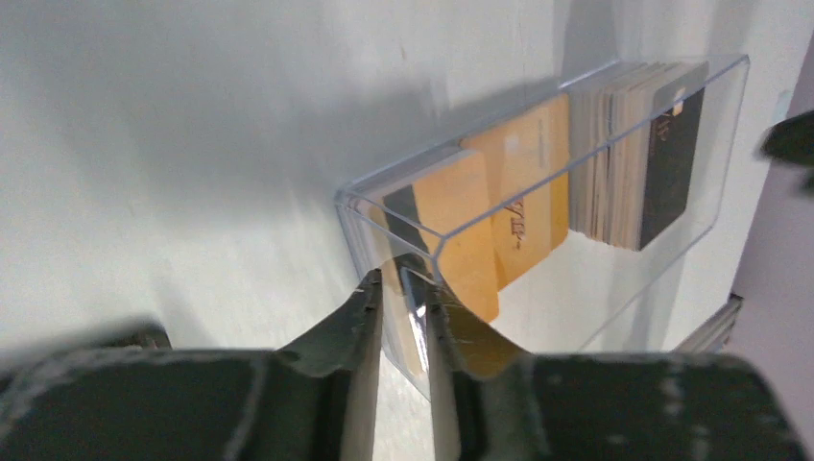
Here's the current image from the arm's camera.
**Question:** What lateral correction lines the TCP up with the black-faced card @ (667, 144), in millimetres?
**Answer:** right: 126

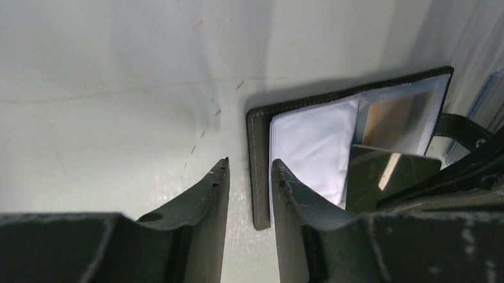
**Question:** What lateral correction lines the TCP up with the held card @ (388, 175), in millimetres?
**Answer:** right: 97

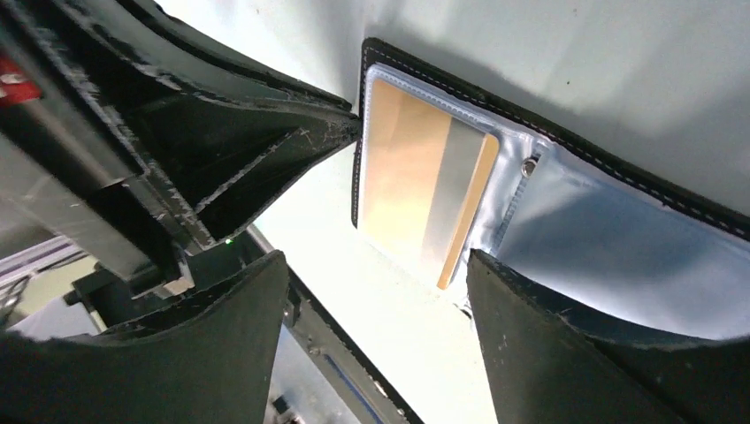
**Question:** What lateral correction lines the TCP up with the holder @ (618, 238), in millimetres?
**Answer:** right: 66

